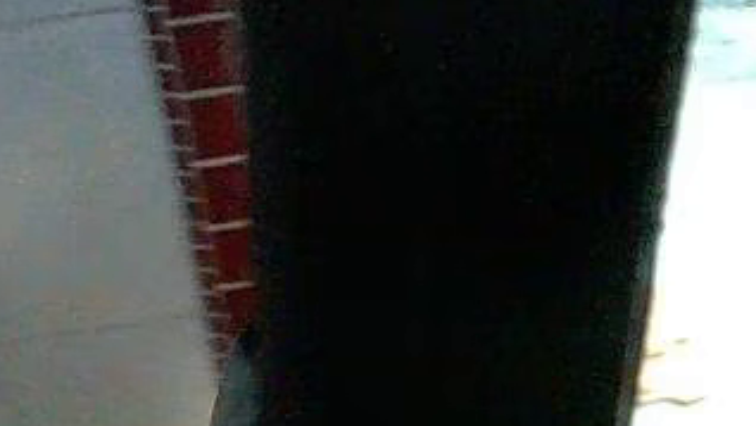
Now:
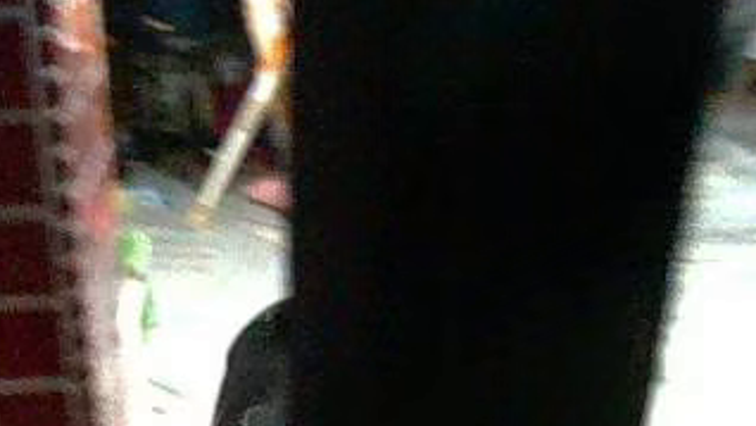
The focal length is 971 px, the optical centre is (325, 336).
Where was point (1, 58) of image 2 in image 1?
out of view
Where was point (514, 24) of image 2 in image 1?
on the gripper
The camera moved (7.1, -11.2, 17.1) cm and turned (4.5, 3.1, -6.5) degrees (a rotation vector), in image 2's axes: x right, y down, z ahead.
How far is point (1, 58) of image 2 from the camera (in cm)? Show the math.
Match in image 1: out of view, so can't triangulate
Depth by eye ≈ 48.0 cm
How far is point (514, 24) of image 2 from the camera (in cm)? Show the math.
Match in image 1: it moves with the camera, so can't triangulate
Depth by eye ≈ 5.2 cm
